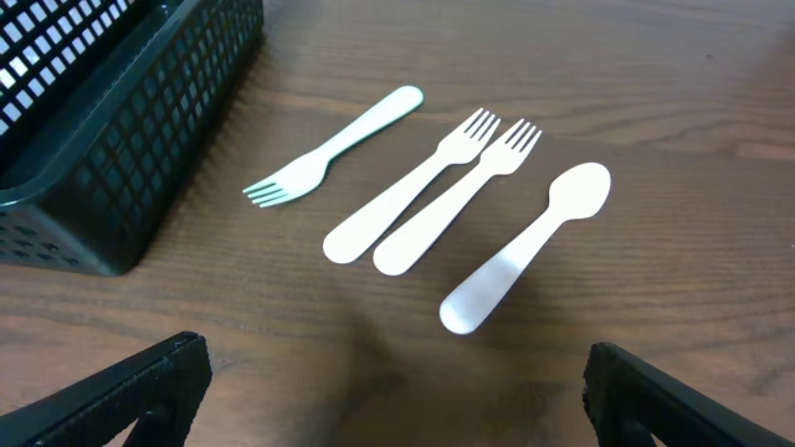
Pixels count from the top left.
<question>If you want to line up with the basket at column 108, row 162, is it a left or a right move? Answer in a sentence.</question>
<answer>Aligning the TCP with the basket requires a shift to the left.</answer>
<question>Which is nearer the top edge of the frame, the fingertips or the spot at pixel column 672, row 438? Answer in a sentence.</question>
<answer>The fingertips are closer to the top edge than the spot at pixel column 672, row 438.</answer>
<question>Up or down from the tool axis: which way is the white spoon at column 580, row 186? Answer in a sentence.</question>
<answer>In the gripper's frame, pointing straight at the white spoon at column 580, row 186 requires the gripper to move down.</answer>
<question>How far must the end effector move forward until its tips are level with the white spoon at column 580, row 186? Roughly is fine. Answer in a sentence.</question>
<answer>The approach depth from the fingertips to the white spoon at column 580, row 186 is about 19 cm.</answer>
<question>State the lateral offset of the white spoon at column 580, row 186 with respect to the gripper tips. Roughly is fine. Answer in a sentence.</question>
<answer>Taken left-right from the claw, the white spoon at column 580, row 186 is located 13 cm right.</answer>
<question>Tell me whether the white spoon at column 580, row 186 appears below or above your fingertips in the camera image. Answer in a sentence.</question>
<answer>In the camera image, the white spoon at column 580, row 186 is above the fingertips.</answer>
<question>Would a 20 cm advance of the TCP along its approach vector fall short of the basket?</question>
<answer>No</answer>
